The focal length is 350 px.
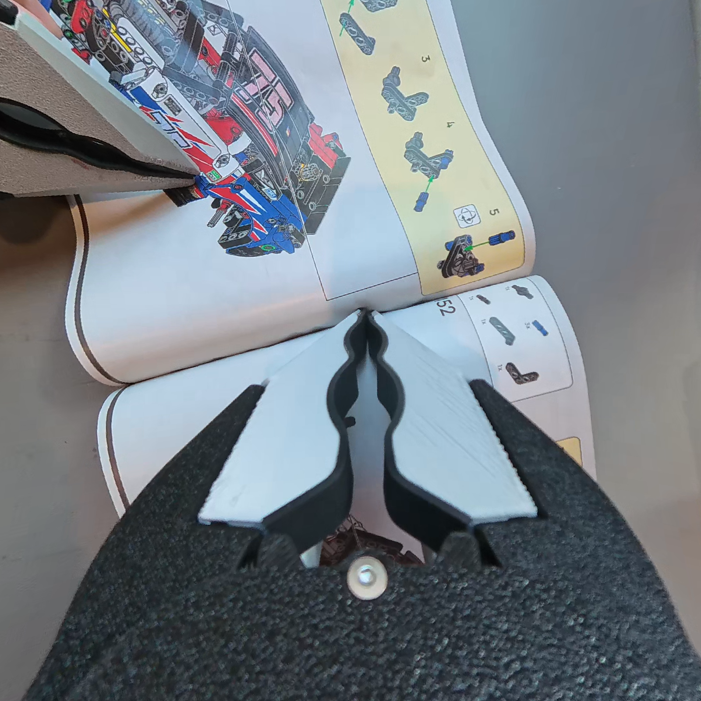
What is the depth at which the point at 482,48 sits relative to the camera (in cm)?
16.6

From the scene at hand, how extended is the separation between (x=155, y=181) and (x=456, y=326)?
141 millimetres

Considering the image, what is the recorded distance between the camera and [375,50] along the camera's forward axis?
15.9 cm

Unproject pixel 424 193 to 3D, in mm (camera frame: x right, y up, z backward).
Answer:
(34, 71, -159)

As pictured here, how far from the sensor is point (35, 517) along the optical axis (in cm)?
17.8

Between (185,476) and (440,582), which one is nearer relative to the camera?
(440,582)

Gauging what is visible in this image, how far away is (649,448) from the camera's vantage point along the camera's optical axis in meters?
0.16

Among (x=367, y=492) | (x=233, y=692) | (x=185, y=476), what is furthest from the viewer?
(x=367, y=492)

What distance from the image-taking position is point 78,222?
170mm

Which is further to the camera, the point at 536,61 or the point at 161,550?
the point at 536,61

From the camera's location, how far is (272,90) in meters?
0.16

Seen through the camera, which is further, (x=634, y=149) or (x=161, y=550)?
(x=634, y=149)

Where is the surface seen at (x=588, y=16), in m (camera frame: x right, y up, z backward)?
(0.114, 0.159, -0.163)

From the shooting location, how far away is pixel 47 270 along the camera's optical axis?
0.18 meters

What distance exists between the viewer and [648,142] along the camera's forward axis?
6.37 inches

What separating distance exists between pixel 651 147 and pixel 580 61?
2.10 inches

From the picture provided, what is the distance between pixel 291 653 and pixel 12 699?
242 mm

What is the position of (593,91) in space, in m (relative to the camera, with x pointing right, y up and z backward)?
(0.117, 0.124, -0.163)

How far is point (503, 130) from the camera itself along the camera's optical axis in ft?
0.54

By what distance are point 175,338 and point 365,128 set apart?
0.13 metres

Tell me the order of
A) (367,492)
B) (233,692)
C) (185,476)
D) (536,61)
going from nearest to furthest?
(233,692)
(185,476)
(367,492)
(536,61)

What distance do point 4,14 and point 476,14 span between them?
0.595 feet
